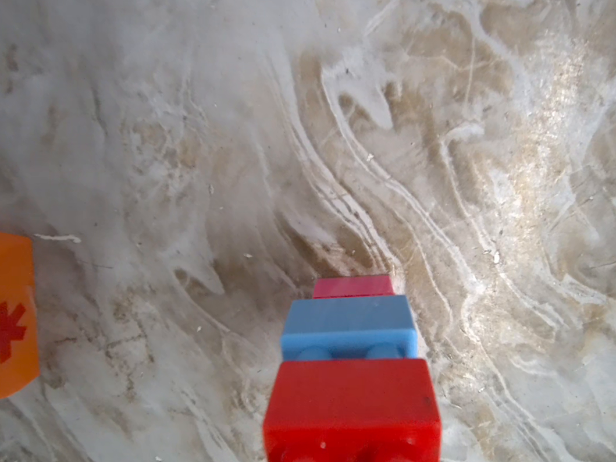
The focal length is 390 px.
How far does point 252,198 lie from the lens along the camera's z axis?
0.16 meters

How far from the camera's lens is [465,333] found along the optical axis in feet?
0.54

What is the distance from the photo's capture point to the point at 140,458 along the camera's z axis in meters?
0.20

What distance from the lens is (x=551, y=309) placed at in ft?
0.52

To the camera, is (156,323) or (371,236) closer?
(371,236)

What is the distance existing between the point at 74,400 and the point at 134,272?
7.3 centimetres

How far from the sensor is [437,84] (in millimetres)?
143

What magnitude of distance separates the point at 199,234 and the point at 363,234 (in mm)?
67

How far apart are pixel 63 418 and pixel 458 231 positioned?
20.4 centimetres

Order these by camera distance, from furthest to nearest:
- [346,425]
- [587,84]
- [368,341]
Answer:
[587,84]
[368,341]
[346,425]

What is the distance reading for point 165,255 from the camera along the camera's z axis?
17.2cm

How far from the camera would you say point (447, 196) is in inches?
5.97

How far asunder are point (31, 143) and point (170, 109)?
2.17 inches

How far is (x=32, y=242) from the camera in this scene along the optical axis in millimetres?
178

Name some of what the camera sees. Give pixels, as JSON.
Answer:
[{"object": "red-and-pink stem", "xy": [353, 288]}]

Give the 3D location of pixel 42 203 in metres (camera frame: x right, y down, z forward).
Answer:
(-0.103, -0.009, 0.173)

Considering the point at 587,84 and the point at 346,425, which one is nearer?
the point at 346,425

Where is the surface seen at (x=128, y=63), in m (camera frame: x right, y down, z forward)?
(-0.061, -0.054, 0.155)
